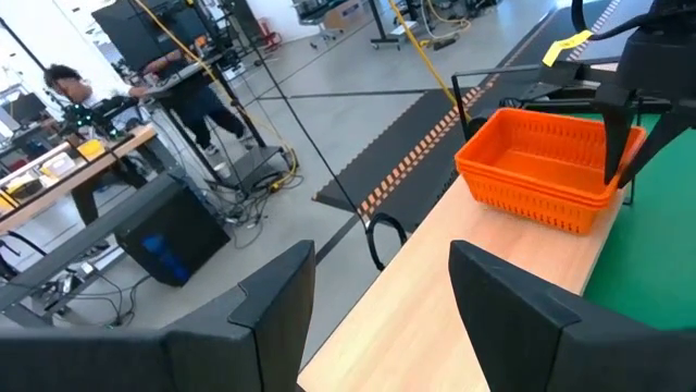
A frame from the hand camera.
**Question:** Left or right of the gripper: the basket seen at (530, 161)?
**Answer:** My answer: right.

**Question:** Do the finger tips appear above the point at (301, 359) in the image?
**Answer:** Yes.

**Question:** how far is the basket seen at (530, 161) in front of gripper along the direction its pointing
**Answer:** About 34.2 cm, forward only.

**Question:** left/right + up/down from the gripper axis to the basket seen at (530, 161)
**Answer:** Move the gripper 21.8 cm right and 5.2 cm down.

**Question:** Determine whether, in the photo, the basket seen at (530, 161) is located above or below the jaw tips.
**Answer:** In the photo, the basket seen at (530, 161) is above the jaw tips.

